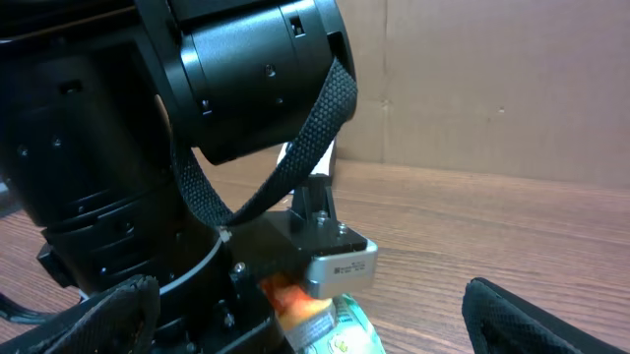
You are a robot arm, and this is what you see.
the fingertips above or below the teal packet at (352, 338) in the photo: Above.
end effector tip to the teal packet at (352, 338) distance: 0.087 m.
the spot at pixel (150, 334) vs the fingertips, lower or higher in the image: Lower.
